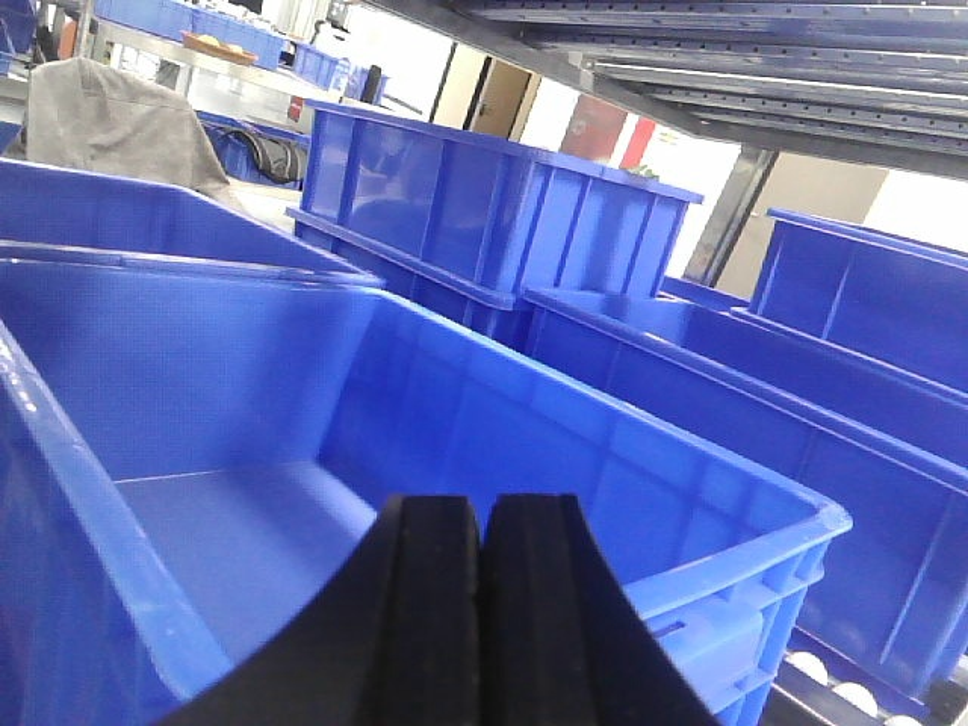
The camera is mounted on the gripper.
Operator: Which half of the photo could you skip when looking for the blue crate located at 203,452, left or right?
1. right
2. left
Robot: 1. right
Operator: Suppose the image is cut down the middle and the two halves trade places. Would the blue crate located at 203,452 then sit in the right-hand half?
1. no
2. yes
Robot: 2. yes
